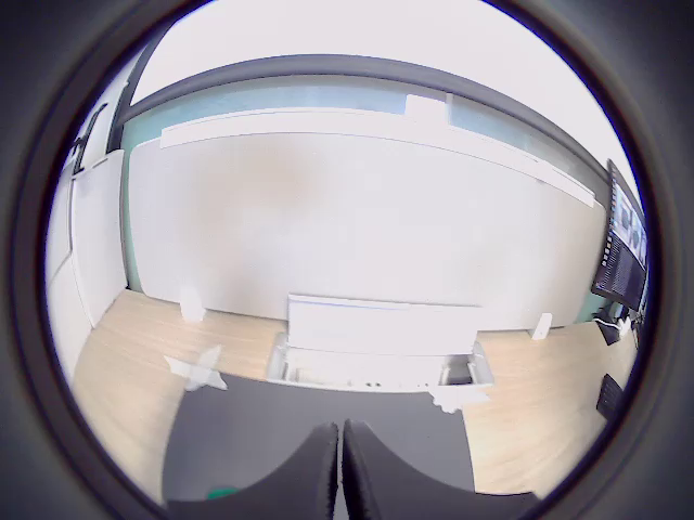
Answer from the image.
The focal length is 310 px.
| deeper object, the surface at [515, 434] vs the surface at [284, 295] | the surface at [284, 295] |
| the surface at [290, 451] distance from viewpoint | 28.2cm |
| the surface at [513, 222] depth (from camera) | 38.0cm |
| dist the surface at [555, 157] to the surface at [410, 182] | 31.3cm |
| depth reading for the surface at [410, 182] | 36.0cm |
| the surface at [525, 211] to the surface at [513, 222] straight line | 2.9cm |
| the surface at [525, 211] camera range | 36.9cm |
